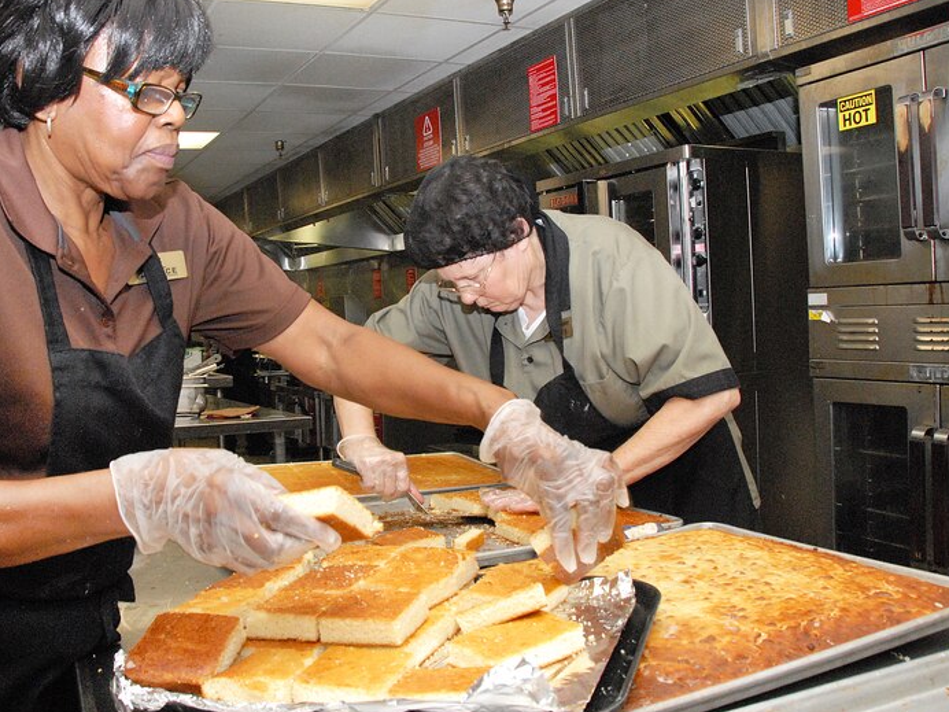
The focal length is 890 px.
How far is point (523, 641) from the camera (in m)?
1.148
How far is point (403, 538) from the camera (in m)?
1.741
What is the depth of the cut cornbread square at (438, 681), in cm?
104.0
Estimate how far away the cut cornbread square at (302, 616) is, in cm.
125.4
